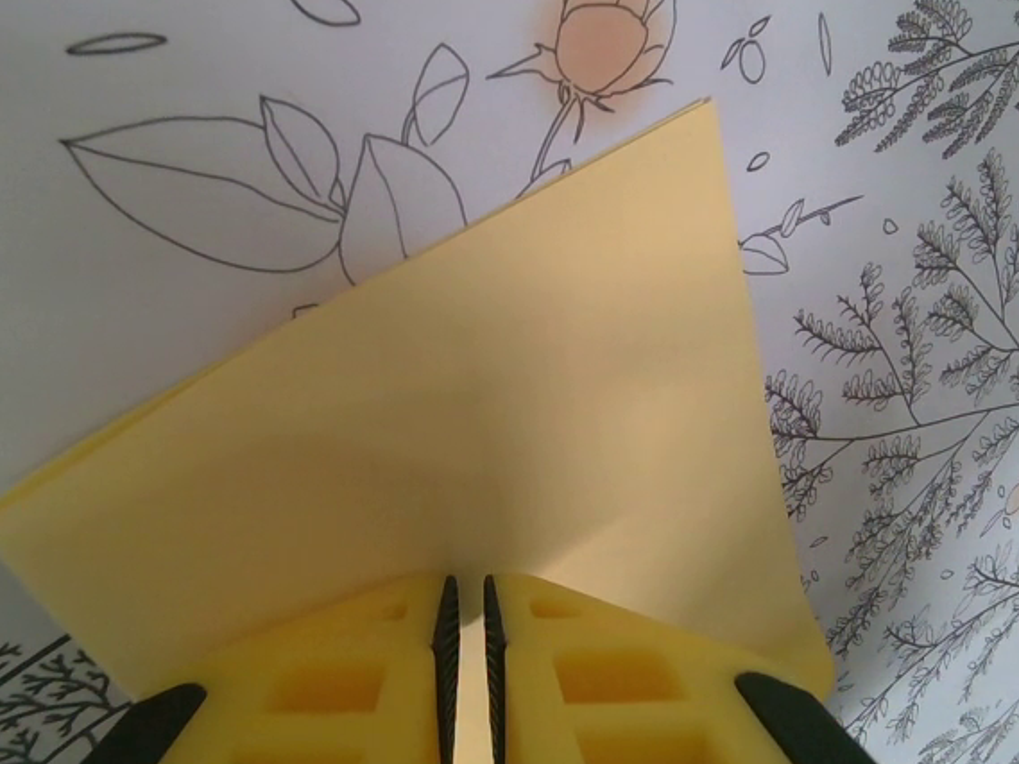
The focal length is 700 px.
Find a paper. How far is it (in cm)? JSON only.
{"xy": [505, 405], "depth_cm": 8.9}
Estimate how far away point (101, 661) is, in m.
0.07
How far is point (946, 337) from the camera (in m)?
0.14
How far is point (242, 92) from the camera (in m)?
0.07
